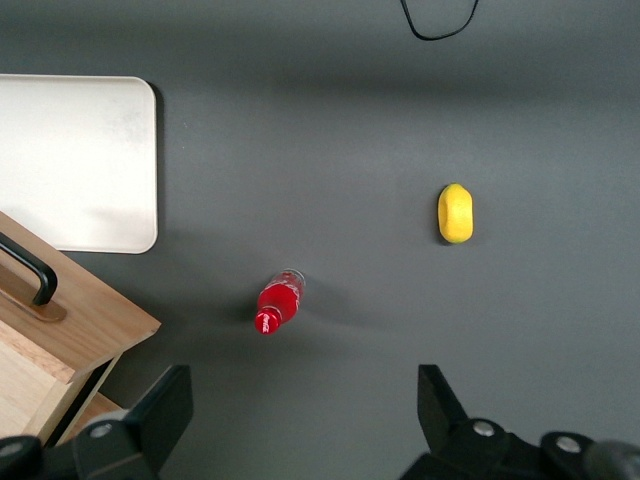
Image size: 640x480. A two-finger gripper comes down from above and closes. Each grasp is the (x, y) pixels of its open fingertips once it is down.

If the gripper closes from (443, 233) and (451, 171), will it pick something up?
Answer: No

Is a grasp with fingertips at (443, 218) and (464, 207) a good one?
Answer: No

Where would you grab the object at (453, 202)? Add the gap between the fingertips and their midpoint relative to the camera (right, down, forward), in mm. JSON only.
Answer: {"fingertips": [[432, 213], [474, 212]], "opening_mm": 59, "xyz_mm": [186, -40, 556]}

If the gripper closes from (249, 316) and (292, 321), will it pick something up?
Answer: Yes

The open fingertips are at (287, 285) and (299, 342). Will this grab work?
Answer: No

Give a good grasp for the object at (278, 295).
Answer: [[255, 302], [292, 321]]

